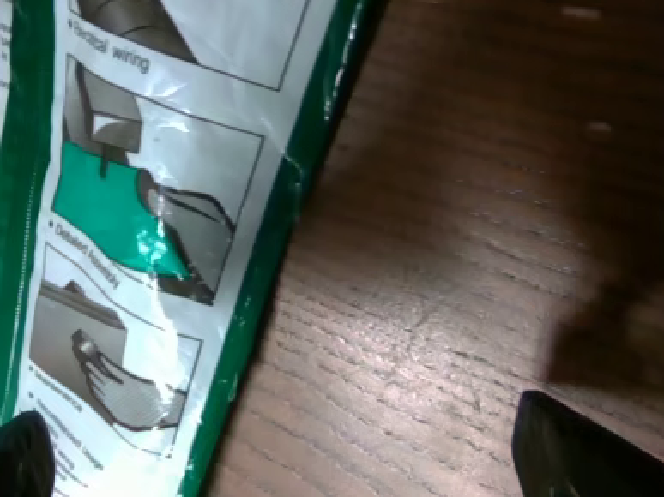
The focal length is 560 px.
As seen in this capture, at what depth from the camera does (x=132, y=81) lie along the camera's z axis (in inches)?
4.57

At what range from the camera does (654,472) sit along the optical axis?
0.072 metres

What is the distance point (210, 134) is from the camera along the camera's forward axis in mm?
115

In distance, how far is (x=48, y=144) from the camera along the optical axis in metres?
0.133

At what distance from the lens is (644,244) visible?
9.6 centimetres

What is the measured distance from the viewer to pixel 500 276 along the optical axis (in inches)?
4.20

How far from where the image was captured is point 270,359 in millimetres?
133

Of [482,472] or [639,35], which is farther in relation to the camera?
[482,472]

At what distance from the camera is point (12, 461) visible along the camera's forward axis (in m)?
0.084

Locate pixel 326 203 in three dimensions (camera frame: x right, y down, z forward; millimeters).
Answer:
(-1, -9, 116)

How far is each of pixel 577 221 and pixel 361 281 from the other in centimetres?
4.2

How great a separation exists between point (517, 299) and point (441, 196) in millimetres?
23

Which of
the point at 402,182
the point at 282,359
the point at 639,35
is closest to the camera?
the point at 639,35

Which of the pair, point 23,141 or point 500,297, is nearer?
point 500,297

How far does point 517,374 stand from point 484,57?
0.059 meters

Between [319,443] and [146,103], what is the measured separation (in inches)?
3.48

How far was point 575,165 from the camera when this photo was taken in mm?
97

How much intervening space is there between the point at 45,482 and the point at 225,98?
0.268 ft

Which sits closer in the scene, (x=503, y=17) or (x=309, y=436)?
(x=503, y=17)

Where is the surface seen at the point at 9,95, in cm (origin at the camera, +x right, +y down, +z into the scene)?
(-8.5, -4.0, 13.7)

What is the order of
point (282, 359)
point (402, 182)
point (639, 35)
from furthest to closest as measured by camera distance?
point (282, 359) → point (402, 182) → point (639, 35)

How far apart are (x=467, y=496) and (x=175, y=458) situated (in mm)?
76

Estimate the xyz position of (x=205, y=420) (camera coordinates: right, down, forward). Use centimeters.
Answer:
(-3.3, 4.5, 14.1)
